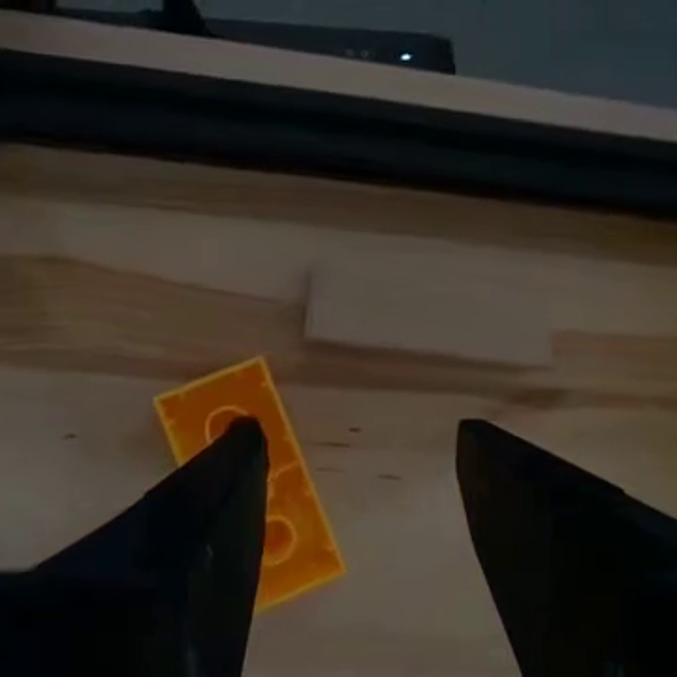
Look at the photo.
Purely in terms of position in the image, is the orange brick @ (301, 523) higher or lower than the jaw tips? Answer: lower
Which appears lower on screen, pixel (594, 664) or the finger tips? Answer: pixel (594, 664)
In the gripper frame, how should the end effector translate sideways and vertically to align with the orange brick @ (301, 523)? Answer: 0.013 m left, 0.049 m down
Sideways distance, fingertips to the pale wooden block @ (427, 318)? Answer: 0.025 m right
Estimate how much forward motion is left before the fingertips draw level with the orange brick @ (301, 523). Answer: 0.045 m
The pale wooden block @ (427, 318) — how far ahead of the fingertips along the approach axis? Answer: 0.082 m
